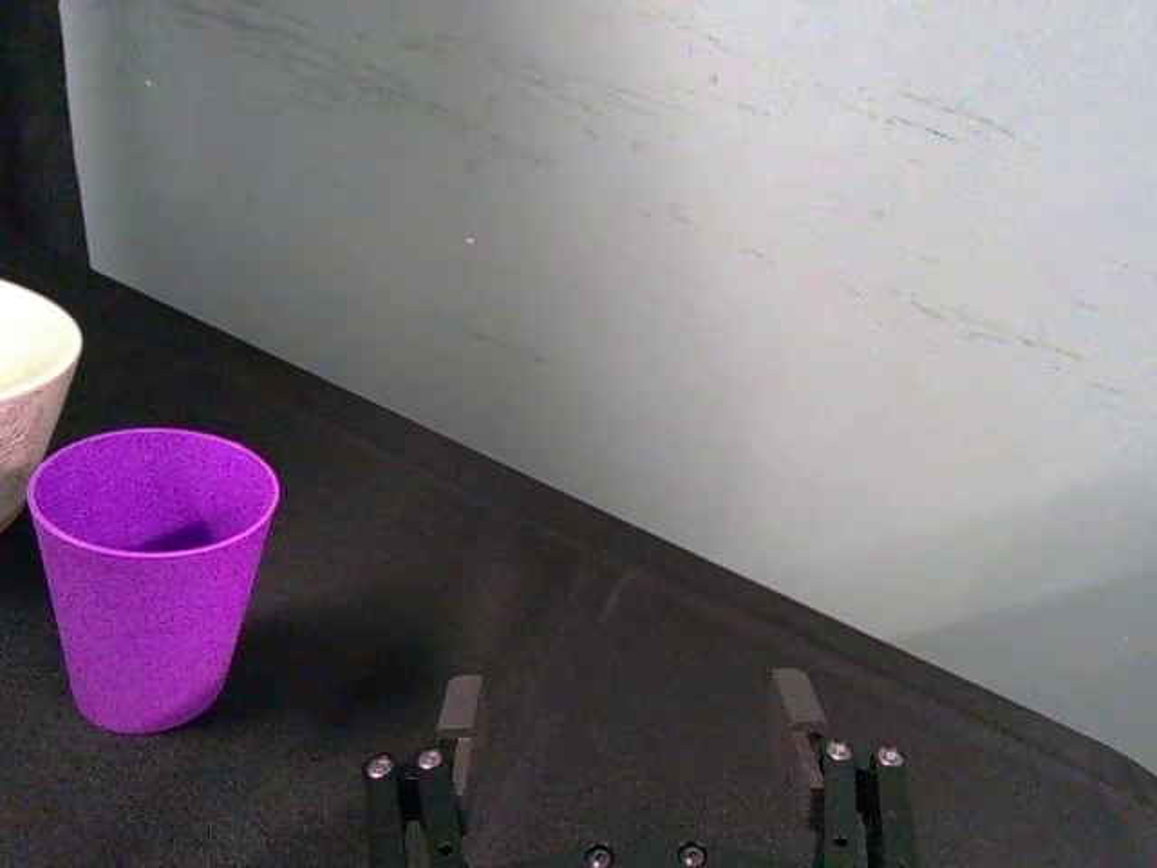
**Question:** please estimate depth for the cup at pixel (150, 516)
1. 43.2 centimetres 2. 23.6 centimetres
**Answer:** 2

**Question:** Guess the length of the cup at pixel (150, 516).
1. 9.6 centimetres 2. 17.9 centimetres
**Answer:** 1

